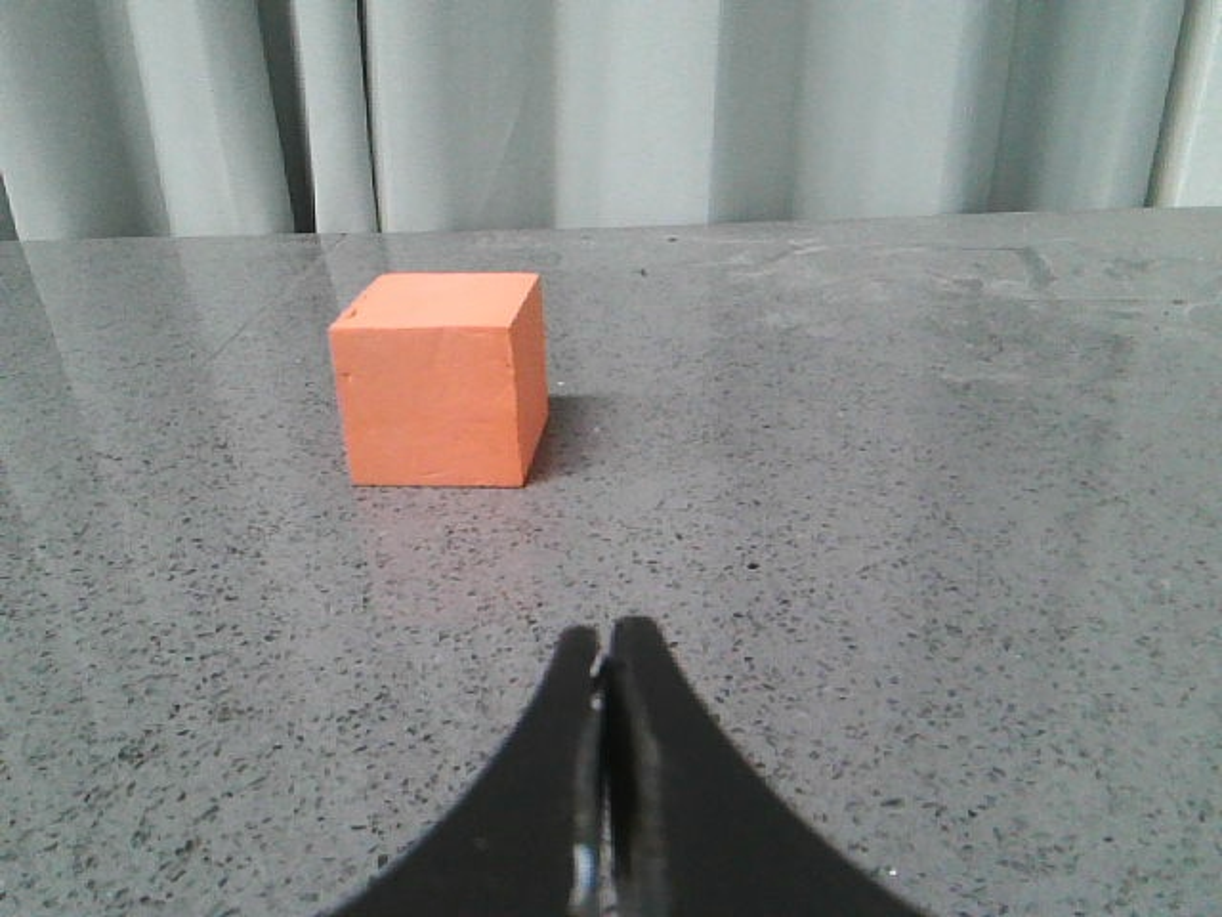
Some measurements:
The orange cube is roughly 3.1 inches across.
